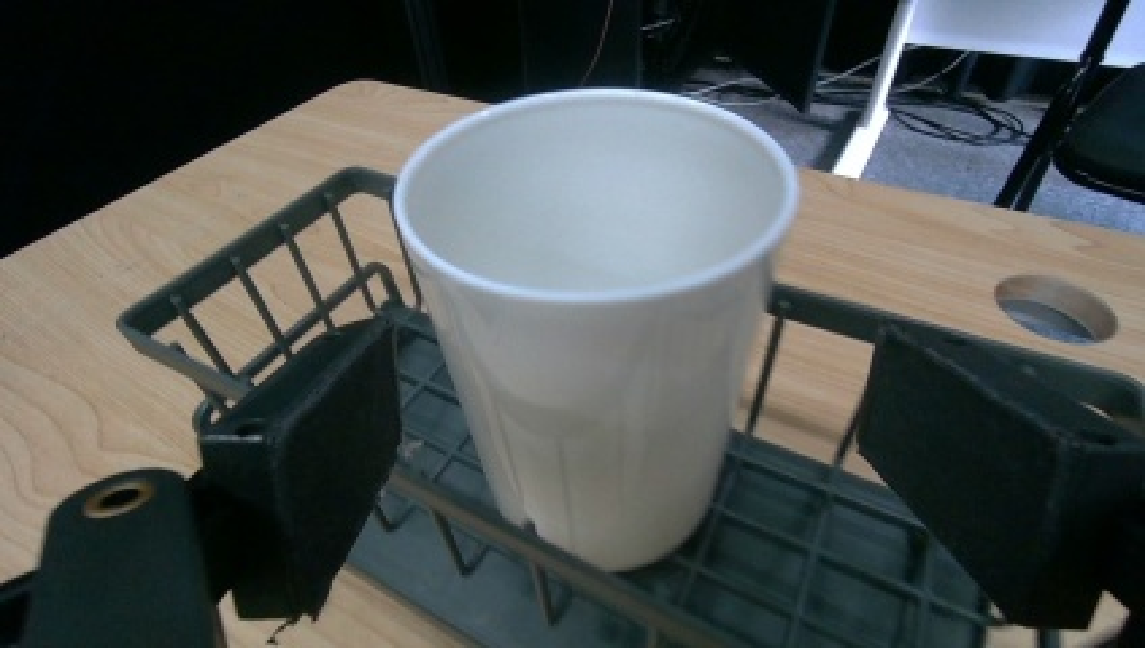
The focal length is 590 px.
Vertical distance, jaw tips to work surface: 5 inches
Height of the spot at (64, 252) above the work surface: 0 inches
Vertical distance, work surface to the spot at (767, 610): 1 inch
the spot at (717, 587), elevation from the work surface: 1 inch
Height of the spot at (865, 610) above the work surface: 1 inch
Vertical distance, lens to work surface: 8 inches
